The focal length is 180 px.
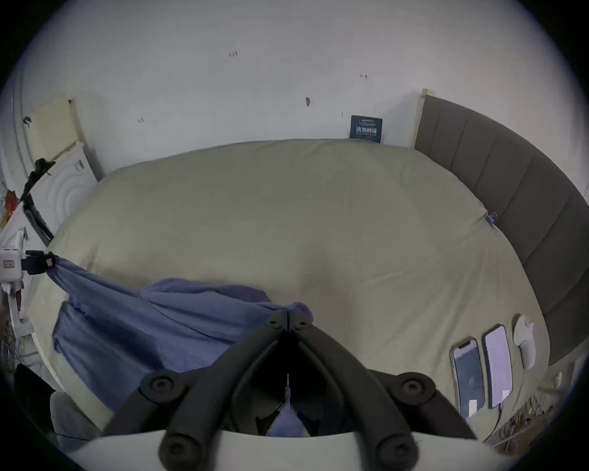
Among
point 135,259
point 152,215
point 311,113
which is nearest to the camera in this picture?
point 135,259

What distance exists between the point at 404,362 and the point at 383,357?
3.7cm

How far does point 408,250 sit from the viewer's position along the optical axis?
31.9 cm

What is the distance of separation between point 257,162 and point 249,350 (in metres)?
0.643

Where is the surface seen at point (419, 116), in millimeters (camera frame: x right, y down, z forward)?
(652, -608, 661)

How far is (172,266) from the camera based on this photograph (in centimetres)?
31.1

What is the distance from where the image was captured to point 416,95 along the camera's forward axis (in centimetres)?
62.5

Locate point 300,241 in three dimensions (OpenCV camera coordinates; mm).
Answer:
(11, 12, 349)

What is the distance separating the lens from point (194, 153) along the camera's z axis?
2.567 feet

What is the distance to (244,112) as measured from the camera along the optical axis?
746 mm

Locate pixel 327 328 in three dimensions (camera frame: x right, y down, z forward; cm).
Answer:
(4.8, 13.4, 23.9)

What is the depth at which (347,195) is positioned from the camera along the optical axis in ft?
1.474

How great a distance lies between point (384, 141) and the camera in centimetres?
84.9

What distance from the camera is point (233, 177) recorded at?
21.52 inches

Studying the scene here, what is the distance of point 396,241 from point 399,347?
8.14 inches

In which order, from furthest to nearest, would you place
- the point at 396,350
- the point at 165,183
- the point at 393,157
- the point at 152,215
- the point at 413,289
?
1. the point at 393,157
2. the point at 165,183
3. the point at 152,215
4. the point at 413,289
5. the point at 396,350

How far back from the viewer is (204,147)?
2.832 feet

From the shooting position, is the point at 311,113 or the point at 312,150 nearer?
the point at 312,150

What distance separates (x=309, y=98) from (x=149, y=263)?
0.907 m

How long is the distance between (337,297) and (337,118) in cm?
86.7

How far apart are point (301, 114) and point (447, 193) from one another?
0.727 metres

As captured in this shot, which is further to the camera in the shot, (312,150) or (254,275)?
(312,150)

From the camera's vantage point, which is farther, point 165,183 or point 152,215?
point 165,183
